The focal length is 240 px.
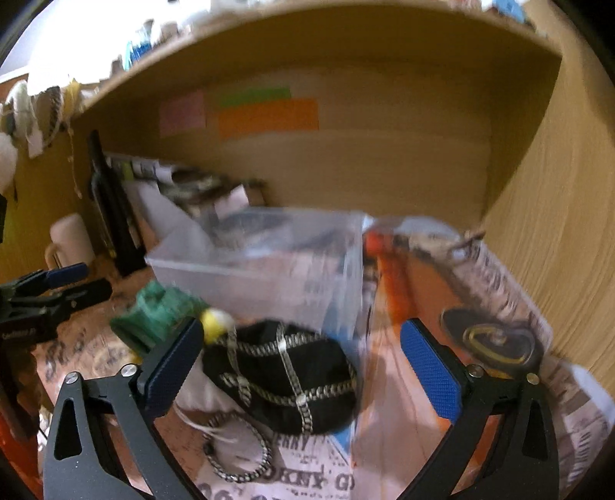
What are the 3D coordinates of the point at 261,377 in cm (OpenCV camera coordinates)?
(-3.0, 9.1, 15.9)

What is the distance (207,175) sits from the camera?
44.7 centimetres

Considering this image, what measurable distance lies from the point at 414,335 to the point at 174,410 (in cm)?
20.0

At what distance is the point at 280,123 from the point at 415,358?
41.6 cm

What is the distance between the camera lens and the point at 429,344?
82 millimetres

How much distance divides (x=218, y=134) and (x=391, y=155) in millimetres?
336

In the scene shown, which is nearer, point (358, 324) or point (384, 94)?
point (358, 324)

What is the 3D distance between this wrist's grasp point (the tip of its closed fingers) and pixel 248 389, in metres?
0.063

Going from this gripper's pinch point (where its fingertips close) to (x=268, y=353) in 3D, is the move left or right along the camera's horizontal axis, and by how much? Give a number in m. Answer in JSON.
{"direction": "left", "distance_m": 0.028}

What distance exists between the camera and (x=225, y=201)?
0.408m

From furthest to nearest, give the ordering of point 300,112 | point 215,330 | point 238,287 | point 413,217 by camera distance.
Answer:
point 413,217 → point 300,112 → point 238,287 → point 215,330

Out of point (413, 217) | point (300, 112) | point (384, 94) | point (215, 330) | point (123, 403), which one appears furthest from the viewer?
point (413, 217)

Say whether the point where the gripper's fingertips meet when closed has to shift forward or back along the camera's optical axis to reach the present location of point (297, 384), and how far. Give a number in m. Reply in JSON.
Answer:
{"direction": "forward", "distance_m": 0.027}

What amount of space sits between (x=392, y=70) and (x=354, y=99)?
0.285ft

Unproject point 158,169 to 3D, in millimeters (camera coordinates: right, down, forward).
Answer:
(-253, -152, 344)

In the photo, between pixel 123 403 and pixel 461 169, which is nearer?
pixel 123 403

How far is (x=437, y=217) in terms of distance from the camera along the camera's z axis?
384 mm

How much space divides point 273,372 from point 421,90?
1.426ft

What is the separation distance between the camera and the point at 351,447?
0.128 metres

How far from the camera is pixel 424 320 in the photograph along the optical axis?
0.246 m

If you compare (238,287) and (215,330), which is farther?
(238,287)

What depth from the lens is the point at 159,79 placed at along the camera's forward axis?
248 mm

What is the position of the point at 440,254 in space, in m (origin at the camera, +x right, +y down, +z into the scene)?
(0.257, 0.000, 0.387)

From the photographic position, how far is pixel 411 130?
32.5 cm

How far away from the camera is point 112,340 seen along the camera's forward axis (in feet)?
0.708

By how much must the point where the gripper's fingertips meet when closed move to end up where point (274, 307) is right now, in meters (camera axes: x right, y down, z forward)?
(-0.030, 0.019, 0.116)

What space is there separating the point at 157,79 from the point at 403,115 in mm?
404
